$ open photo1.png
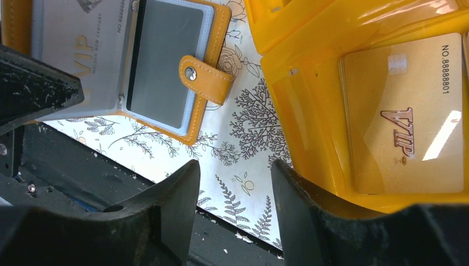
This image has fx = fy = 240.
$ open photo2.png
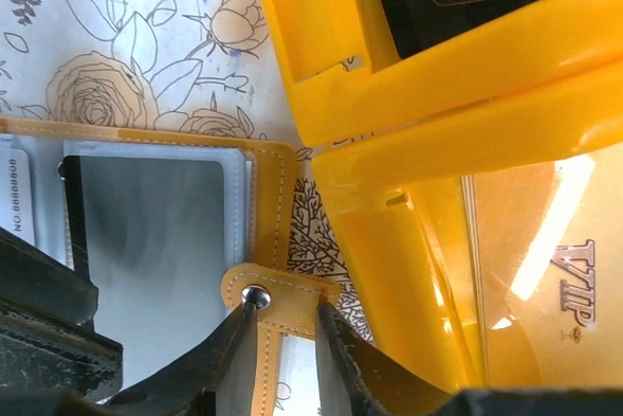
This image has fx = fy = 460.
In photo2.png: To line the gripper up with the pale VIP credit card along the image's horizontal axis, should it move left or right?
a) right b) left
a)

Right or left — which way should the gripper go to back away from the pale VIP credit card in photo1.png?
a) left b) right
a)

